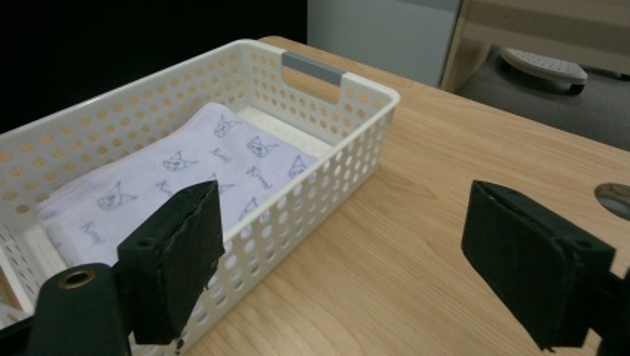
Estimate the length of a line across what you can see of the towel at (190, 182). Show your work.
Actual span ≈ 19.4 cm
Endpoints: (64, 255), (272, 136)
Apparent span = √((272 − 64)² + (255 − 136)²) = 240 px
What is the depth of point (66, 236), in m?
0.26
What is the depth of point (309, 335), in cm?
21.2
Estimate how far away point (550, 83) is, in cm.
157.8
